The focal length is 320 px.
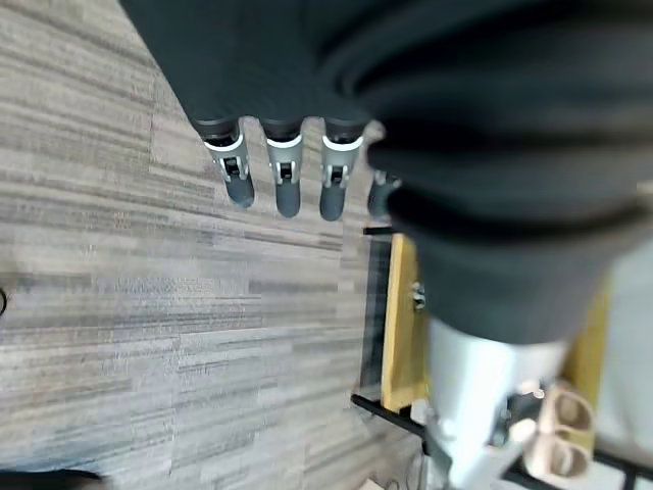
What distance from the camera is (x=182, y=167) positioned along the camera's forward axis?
58.3cm

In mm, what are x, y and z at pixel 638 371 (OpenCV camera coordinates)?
(672, 236, 708)

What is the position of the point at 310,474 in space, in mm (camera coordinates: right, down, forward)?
(-65, 570, 876)

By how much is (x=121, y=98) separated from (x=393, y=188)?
60.5cm

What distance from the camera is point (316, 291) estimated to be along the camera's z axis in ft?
2.750

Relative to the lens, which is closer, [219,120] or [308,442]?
[219,120]

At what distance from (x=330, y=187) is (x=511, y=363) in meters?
0.107

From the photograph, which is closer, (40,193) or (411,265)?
(40,193)

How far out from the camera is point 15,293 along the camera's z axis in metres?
0.449

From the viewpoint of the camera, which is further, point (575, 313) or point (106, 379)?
point (106, 379)

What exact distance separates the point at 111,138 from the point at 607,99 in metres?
0.633

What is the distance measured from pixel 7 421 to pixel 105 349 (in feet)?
0.482

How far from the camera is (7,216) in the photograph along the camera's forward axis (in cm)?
43.6

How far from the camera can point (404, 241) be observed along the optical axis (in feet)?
3.035

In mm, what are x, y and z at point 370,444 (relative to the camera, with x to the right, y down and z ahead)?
(119, 591, 1056)

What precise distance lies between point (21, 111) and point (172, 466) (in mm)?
638

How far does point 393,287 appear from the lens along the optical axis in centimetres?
92.6

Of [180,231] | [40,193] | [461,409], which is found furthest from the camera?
[180,231]

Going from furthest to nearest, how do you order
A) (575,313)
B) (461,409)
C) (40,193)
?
(40,193)
(461,409)
(575,313)

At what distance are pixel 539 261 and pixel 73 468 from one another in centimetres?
71.7

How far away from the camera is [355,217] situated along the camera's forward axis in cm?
91.6

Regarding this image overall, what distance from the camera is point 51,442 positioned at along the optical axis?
0.488 meters

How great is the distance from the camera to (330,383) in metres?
0.900
